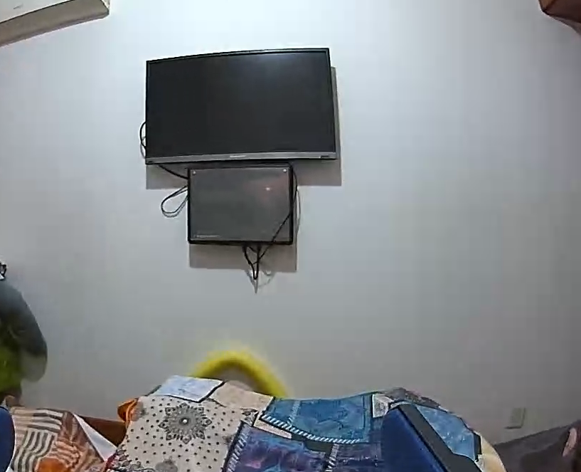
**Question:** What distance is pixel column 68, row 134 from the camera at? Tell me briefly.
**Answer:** The distance between the lens and pixel column 68, row 134 is 1721 mm.

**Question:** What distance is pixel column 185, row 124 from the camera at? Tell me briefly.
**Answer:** The distance between the lens and pixel column 185, row 124 is 1627 mm.

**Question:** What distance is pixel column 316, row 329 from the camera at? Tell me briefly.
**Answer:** The distance between the lens and pixel column 316, row 329 is 1672 mm.

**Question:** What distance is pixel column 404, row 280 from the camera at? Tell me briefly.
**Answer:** The distance between the lens and pixel column 404, row 280 is 1659 mm.

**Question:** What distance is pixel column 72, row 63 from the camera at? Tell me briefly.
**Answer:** The distance between the lens and pixel column 72, row 63 is 1728 mm.

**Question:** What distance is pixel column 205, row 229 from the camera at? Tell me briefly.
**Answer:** The distance between the lens and pixel column 205, row 229 is 1613 mm.

